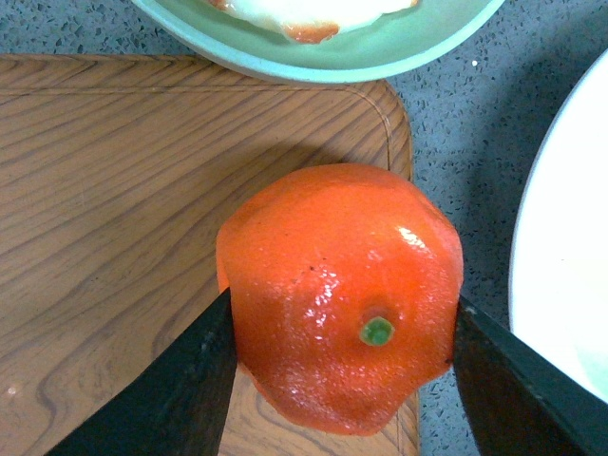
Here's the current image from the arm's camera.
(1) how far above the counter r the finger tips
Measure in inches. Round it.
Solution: 2 inches.
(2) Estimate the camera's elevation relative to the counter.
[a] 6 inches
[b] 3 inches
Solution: a
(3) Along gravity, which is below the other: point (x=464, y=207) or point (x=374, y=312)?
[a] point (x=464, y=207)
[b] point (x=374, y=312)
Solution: a
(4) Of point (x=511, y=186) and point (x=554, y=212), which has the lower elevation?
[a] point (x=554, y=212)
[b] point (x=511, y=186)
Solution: b
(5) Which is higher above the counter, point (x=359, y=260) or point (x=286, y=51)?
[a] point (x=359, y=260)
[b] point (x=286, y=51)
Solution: a
